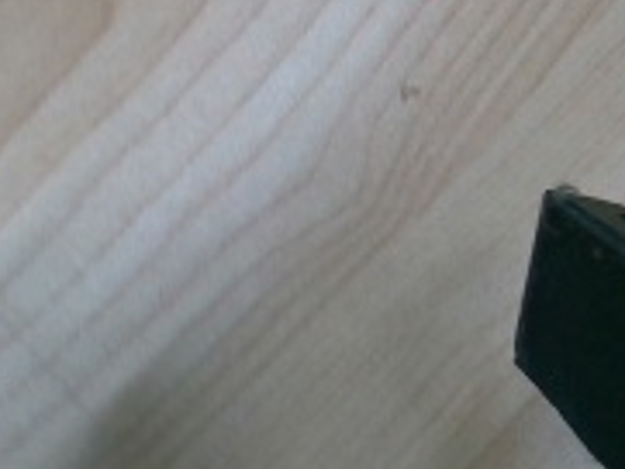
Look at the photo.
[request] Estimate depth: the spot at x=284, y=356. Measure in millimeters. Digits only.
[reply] 125
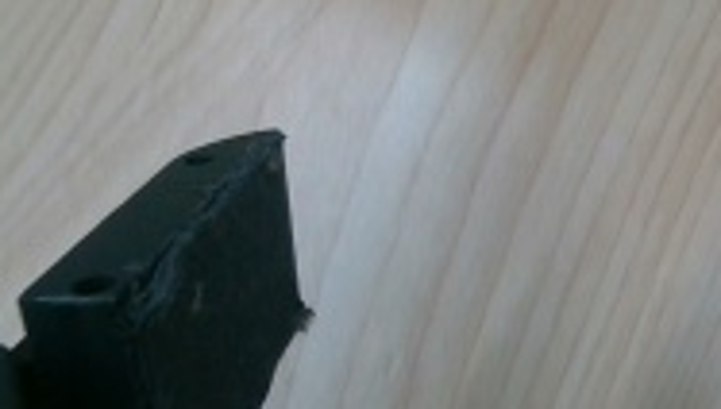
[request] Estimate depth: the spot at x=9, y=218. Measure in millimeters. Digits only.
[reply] 166
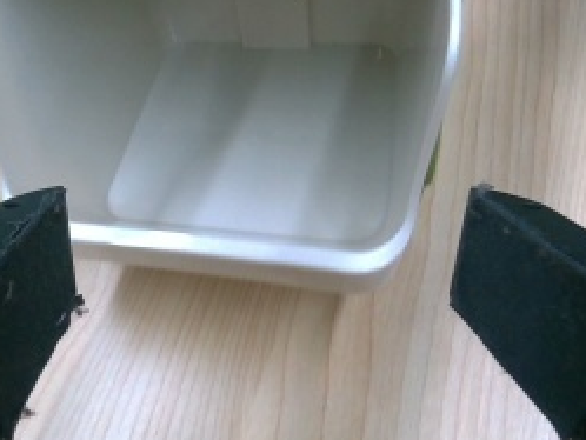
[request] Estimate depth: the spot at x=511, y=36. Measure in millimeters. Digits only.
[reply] 275
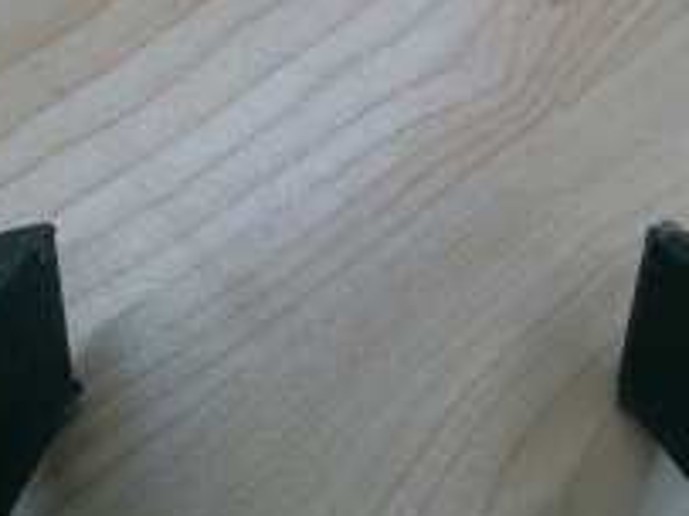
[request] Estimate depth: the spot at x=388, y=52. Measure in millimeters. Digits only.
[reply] 132
